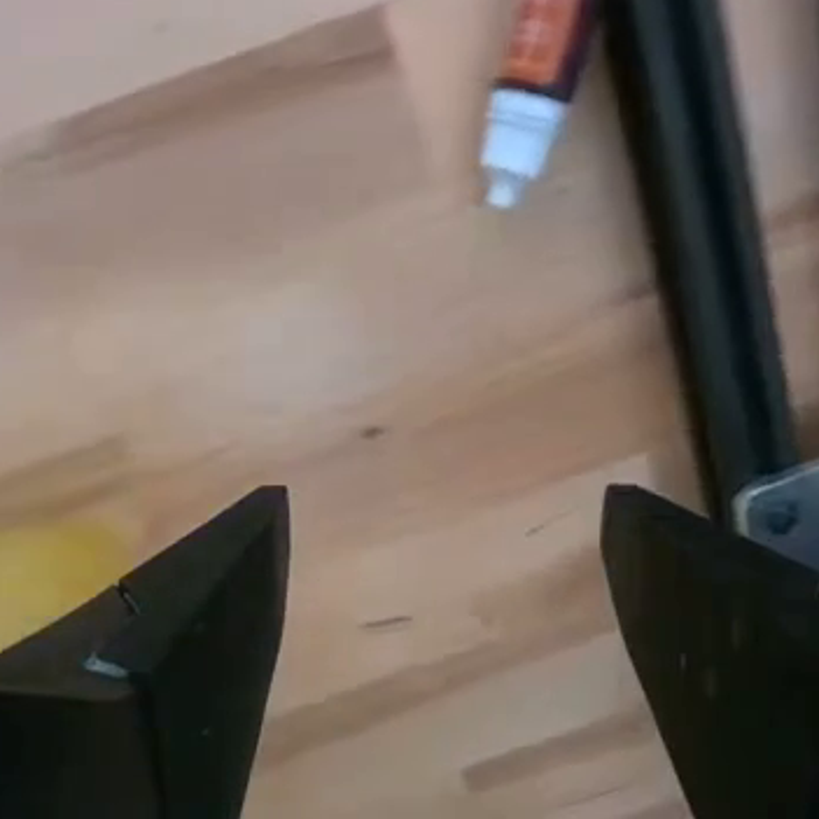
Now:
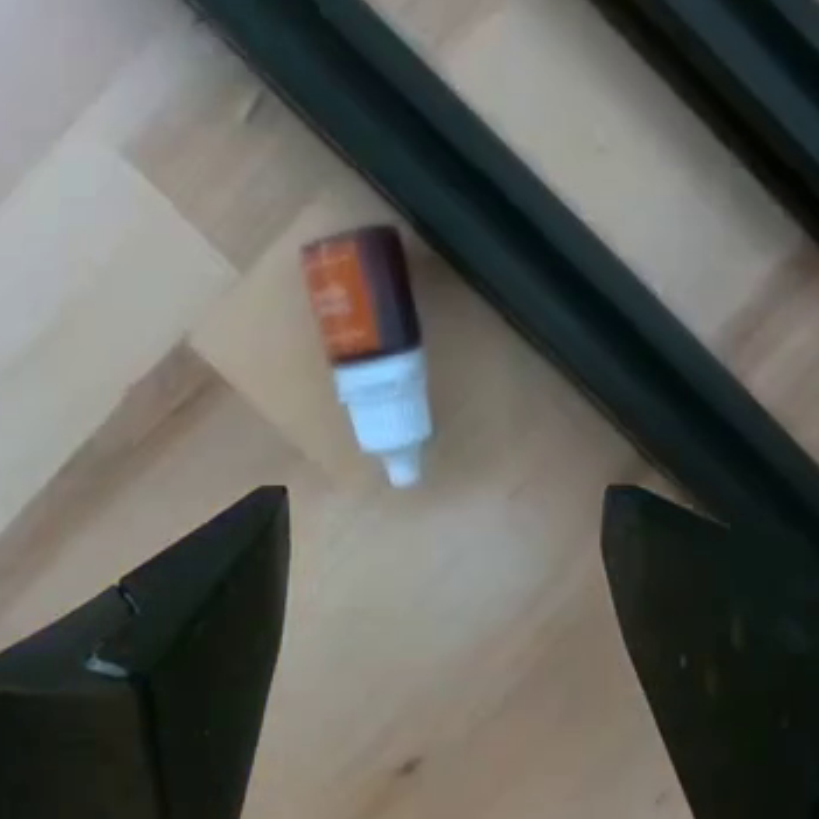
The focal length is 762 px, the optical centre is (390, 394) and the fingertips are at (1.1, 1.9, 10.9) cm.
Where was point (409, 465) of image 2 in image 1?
[513, 191]
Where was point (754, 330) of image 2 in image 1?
[790, 223]
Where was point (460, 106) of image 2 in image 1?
out of view
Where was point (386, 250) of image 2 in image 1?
[590, 13]
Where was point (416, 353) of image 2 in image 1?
[568, 106]
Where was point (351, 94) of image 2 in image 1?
out of view
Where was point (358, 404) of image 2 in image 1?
[504, 122]
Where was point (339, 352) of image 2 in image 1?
[511, 76]
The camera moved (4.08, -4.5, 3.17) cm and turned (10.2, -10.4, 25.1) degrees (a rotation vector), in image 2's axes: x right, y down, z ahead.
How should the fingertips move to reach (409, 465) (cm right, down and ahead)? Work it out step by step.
Same point in image 1: (513, 191)
Lens distortion: small
Corrected for the turn = (513, 191) rotated by (-10.2, 10.4, -25.1) degrees = (579, 260)
Disparity in y = 260 - 465 = -205 px
Pixels from centre = 260 - 394 = -134 px
Depth = (focal length × move down - pixels from centre × move ahead) / disparity = (762 × (-4.5) - (-134) × 3.17) / (-205) = (-3429 - (-424.78)) / (-205) = -3004.22 / (-205) = 14.7 cm
Right of the camera = (x - centre x) × depth / focal length = (409 - 390) × 14.7 / 762 = 0.4 cm
Down from the camera = (y - centre y) × depth / focal length = (465 - 394) × 14.7 / 762 = 1.4 cm
Offset = (right, down, depth) - fingertips = (0.4, 1.4, 14.7) - (1.1, 1.9, 10.9) = (-0.7, -0.5, 3.8) cm
Between the fingers? no
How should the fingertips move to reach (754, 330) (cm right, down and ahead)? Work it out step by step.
Same point in image 1: (790, 223)
Lens distortion: small
Corrected for the turn = (790, 223) rotated by (-10.2, 10.4, -25.1) degrees = (865, 154)
Disparity in y = 154 - 330 = -176 px
Pixels from centre = 154 - 394 = -240 px
Depth = (focal length × move down - pixels from centre × move ahead) / disparity = (762 × (-4.5) - (-240) × 3.17) / (-176) = (-3429 - (-760.8)) / (-176) = -2668.2 / (-176) = 15.2 cm
Right of the camera = (x - centre x) × depth / focal length = (754 - 390) × 15.2 / 762 = 7.3 cm
Down from the camera = (y - centre y) × depth / focal length = (330 - 394) × 15.2 / 762 = -1.3 cm
Offset = (right, down, depth) - fingertips = (7.3, -1.3, 15.2) - (1.1, 1.9, 10.9) = (6.2, -3.2, 4.3) cm
Between the fingers? no
